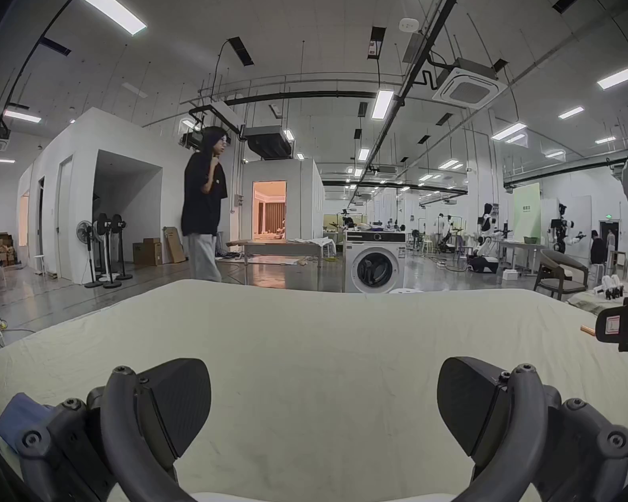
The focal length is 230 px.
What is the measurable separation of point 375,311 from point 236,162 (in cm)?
705.5

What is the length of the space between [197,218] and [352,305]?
1337mm

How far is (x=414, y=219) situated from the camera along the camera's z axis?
7.783 meters

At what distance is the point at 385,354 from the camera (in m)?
0.492

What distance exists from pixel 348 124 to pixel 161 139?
6760 mm

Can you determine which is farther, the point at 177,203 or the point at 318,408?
the point at 177,203

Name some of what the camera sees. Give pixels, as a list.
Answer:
- bunched blue shirt (19, 415)

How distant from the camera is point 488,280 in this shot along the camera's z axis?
3.428m

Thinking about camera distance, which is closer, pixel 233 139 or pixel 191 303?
pixel 191 303

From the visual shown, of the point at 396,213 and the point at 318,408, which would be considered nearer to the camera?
the point at 318,408

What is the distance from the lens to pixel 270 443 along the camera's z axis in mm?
242

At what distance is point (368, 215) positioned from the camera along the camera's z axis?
819.8cm

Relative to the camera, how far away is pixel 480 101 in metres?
2.678

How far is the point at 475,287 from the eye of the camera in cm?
305.1

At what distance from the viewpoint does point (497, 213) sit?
18.338 feet

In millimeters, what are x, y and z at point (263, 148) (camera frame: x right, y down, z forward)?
(-1488, -2961, 5985)

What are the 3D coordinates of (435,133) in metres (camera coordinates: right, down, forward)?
(4.931, -4.828, 7.537)

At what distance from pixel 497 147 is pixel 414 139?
351.8 cm
